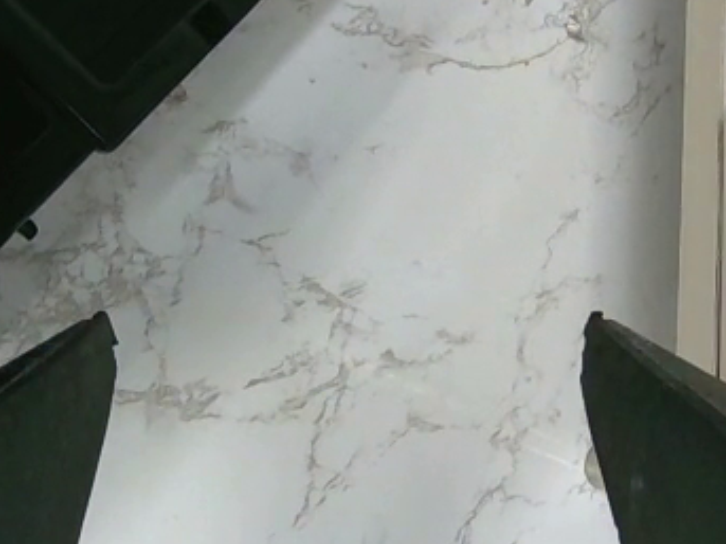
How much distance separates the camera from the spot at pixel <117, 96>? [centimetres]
I'd say 15.8 cm.
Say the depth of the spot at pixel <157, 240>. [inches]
Estimated at 9.9 in.
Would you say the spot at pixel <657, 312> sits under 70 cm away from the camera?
Yes
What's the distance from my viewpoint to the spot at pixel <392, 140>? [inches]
Its depth is about 11.4 in.
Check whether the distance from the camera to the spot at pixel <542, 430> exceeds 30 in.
No
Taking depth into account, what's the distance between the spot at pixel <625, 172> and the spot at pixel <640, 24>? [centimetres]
They're about 6.3 cm apart.
